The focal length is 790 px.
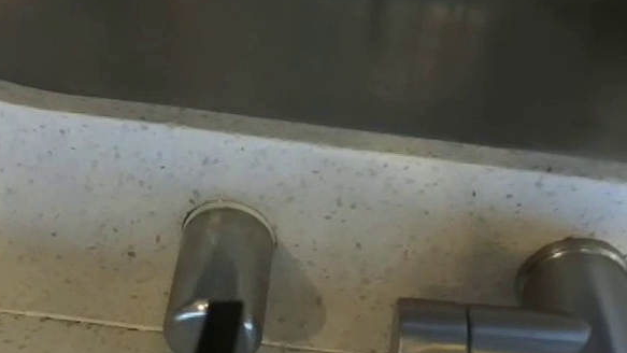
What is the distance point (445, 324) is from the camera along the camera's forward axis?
0.324 meters

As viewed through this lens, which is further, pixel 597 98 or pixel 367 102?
pixel 597 98

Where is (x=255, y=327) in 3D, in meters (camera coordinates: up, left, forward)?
(-0.064, 0.024, 0.326)

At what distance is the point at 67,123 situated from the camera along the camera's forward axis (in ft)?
1.155

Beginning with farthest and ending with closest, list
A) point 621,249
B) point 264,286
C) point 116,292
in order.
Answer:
point 116,292 → point 621,249 → point 264,286

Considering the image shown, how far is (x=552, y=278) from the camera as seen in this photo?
1.193ft

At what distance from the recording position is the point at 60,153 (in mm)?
361

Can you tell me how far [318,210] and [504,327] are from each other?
0.332 feet

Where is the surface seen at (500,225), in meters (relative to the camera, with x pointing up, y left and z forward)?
(-0.023, -0.087, 0.369)

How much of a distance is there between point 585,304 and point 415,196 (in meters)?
0.088

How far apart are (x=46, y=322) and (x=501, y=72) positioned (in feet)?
0.907

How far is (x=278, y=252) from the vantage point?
38.5 centimetres

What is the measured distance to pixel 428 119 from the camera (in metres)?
0.376

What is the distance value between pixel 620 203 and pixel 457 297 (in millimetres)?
90

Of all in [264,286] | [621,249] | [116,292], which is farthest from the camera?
[116,292]

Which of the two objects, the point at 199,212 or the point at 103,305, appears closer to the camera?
the point at 199,212

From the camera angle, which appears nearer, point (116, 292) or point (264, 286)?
point (264, 286)

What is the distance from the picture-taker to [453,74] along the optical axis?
1.357 ft

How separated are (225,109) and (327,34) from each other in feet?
0.318

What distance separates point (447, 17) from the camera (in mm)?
469

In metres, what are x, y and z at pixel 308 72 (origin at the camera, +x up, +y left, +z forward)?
(0.052, 0.003, 0.402)

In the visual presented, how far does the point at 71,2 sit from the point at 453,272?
9.89 inches

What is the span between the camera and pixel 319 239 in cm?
38.0
